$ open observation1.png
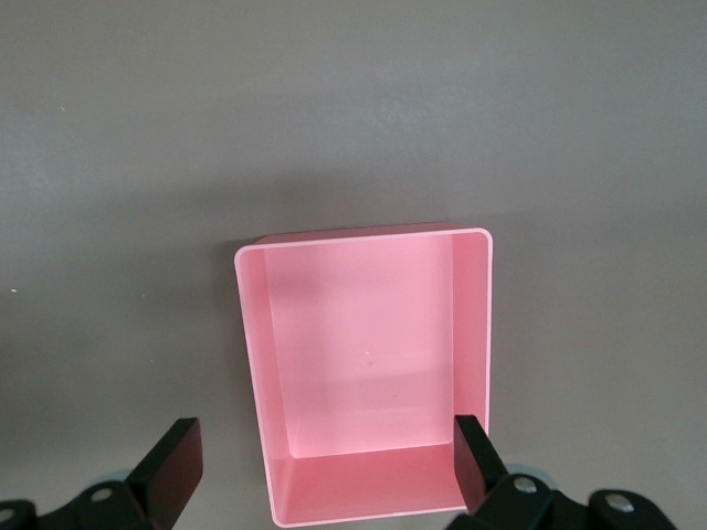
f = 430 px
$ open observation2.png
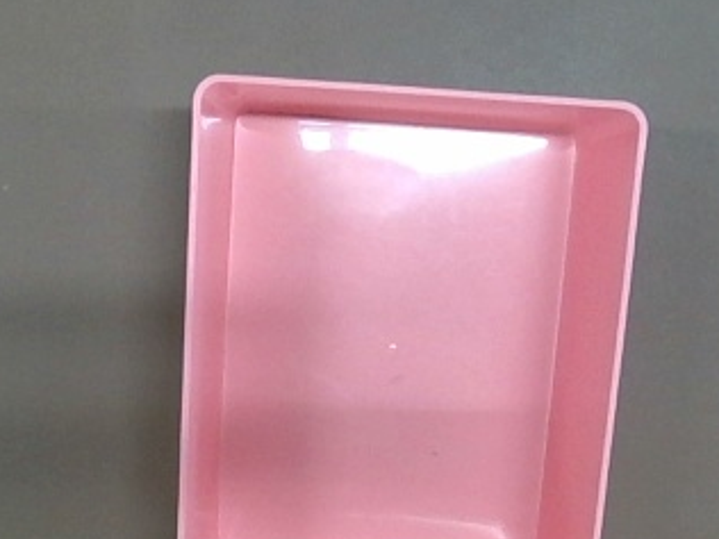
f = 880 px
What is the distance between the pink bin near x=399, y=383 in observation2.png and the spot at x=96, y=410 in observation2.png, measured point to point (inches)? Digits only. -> 8.0
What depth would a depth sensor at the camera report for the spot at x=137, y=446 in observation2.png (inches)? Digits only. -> 23.0
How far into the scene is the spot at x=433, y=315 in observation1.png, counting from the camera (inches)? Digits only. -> 20.6
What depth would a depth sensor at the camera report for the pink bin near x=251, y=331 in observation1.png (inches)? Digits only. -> 16.6
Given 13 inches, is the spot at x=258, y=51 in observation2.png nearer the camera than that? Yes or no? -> No
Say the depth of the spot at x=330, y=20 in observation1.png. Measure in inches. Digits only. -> 17.1
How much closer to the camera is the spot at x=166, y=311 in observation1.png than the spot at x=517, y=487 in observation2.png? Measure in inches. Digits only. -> 3.5
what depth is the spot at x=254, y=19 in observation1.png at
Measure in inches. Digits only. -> 17.0
